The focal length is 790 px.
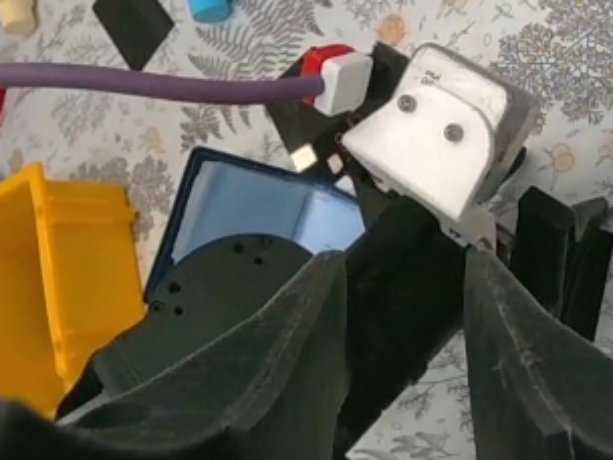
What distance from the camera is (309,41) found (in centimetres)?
50.7

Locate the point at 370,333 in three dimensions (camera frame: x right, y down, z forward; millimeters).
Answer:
(24, 38, 294)

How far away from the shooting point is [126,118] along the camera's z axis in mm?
613

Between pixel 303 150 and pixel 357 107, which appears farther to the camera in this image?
pixel 303 150

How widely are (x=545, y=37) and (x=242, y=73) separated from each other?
0.22 metres

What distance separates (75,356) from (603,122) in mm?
351

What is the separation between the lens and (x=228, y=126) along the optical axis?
547 millimetres

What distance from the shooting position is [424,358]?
30.7 cm

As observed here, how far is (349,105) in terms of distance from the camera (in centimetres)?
25.9

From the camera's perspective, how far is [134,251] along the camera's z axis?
0.60m

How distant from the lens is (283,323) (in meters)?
0.11

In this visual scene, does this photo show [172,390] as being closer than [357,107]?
Yes

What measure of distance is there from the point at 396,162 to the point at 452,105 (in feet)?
0.09

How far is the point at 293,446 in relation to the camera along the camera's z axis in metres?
0.09

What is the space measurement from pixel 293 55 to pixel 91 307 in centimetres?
21.2

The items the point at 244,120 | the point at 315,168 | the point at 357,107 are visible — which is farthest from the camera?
the point at 244,120

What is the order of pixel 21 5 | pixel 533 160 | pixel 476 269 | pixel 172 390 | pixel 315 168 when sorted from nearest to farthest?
pixel 172 390 → pixel 476 269 → pixel 533 160 → pixel 315 168 → pixel 21 5

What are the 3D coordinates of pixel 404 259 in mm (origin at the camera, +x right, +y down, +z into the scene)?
(38, 11, 303)

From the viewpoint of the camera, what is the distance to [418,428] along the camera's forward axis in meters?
0.45

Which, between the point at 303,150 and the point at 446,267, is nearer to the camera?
the point at 446,267

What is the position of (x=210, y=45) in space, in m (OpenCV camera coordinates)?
(-0.067, -0.130, 0.561)

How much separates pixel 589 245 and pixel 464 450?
0.14 m

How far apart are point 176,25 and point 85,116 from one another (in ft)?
0.38
